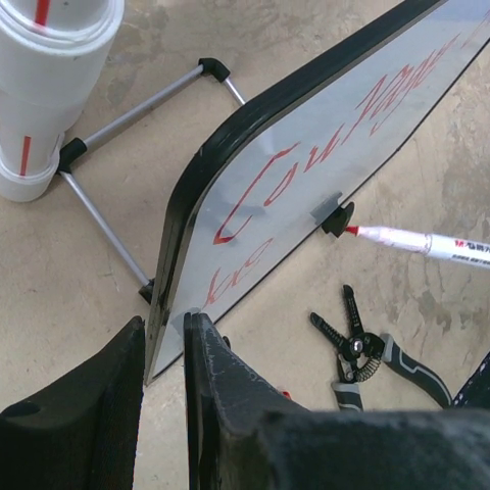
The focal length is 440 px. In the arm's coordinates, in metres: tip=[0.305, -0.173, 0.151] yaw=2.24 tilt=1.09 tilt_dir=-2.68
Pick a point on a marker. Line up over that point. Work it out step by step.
Marker: pixel (438, 245)
Where the gripper would land: (94, 328)
Error right in the picture ≈ 0.105 m
Error up in the picture ≈ 0.032 m
Picture right, in the arm's axes = (cos(yaw), sin(yaw)) = (cos(2.24), sin(2.24)) = (-0.620, 0.784)
Picture up, in the arm's axes = (-sin(yaw), cos(yaw)) = (-0.784, -0.620)
Move = error right * picture right + error up * picture up = 0.105 * (-0.620, 0.784) + 0.032 * (-0.784, -0.620) = (-0.090, 0.062) m
Target = tip + move = (0.305, -0.173) + (-0.090, 0.062) = (0.215, -0.111) m
Distance to move = sqrt((-0.090)^2 + 0.062^2) = 0.109 m
Lined up to begin with (within 0.02 m)? 0.109 >= 0.02, so no
